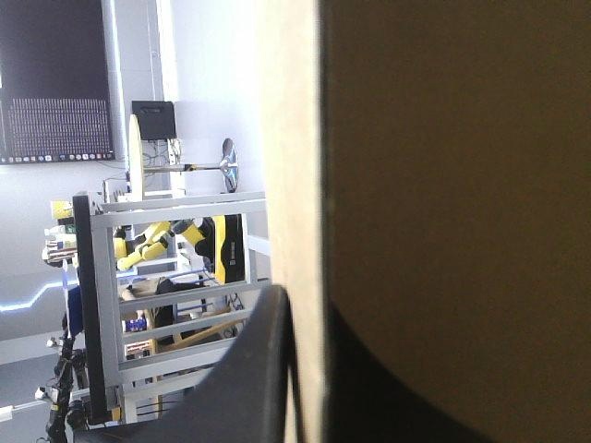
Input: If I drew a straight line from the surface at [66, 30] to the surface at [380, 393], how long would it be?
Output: 4.78 m
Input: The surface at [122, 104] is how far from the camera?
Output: 4.25 m
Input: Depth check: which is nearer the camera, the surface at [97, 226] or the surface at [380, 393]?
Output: the surface at [380, 393]
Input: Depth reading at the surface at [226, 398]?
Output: 0.07 m
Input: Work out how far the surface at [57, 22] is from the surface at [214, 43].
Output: 2.23 m
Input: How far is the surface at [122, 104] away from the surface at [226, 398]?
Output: 4.55 m
